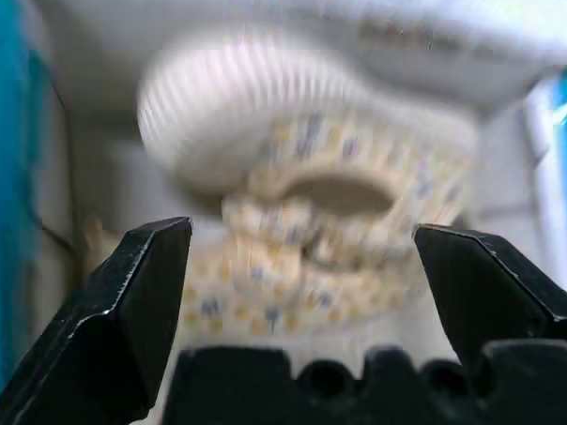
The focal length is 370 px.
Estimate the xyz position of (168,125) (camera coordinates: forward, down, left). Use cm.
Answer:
(12.8, -3.0, 4.0)

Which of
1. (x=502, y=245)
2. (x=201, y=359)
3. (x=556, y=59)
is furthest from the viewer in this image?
(x=556, y=59)

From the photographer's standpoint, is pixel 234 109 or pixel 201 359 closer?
pixel 201 359

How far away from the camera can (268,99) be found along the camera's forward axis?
0.13 meters

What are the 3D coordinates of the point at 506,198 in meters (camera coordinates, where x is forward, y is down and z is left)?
(0.188, -0.007, -0.113)

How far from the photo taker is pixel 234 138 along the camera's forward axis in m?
0.13

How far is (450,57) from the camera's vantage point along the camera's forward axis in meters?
0.17

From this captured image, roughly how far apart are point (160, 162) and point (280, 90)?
0.175 feet

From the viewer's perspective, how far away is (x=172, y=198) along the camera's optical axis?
0.17 meters

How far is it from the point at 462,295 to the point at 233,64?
0.10 meters

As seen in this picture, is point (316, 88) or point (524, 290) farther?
point (316, 88)

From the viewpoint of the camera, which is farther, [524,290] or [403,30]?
[403,30]

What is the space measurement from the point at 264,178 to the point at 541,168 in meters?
0.13

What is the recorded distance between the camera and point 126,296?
0.06 m

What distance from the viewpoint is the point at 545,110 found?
172 mm

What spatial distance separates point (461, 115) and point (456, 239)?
0.11 metres

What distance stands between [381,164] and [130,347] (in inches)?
4.38

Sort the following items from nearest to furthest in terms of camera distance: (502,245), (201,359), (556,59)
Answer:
1. (201,359)
2. (502,245)
3. (556,59)

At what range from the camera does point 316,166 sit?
14.0cm

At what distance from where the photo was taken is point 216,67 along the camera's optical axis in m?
0.12

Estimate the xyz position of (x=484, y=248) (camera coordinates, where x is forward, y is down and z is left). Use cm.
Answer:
(7.5, 0.7, -4.1)

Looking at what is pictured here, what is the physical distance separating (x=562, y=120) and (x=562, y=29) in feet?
0.13

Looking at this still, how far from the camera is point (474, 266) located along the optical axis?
3.06 inches
